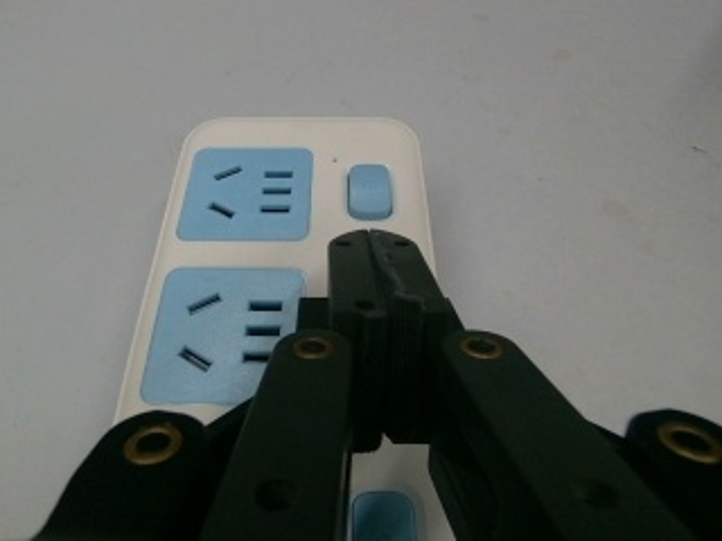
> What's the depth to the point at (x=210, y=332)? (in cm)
It's about 10.8 centimetres away.
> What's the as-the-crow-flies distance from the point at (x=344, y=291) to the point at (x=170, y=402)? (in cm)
It comes to 4.6 centimetres.
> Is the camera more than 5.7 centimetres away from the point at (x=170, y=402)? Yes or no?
Yes
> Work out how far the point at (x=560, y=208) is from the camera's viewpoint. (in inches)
About 6.6 inches.
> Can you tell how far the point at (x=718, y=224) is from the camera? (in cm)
About 16.5 centimetres.
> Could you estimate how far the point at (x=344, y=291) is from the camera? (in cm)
8.4 centimetres, roughly.
